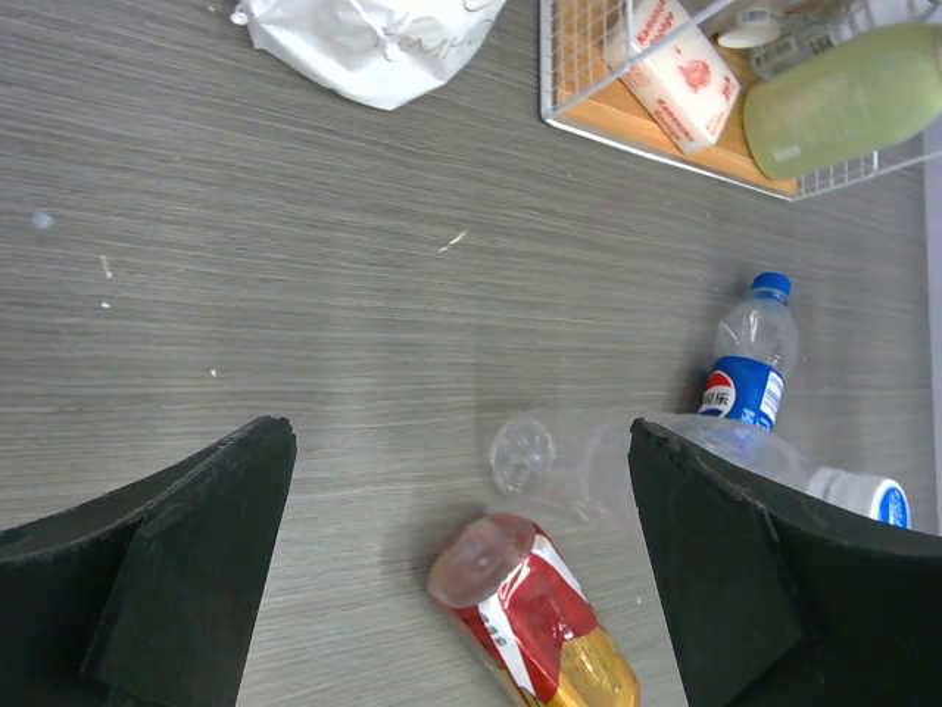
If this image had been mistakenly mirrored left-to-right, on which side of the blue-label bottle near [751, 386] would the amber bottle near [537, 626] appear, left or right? Right.
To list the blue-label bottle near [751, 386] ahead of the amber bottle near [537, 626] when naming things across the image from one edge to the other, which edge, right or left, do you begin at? Right.
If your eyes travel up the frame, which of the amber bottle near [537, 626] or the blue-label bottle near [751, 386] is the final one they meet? The blue-label bottle.
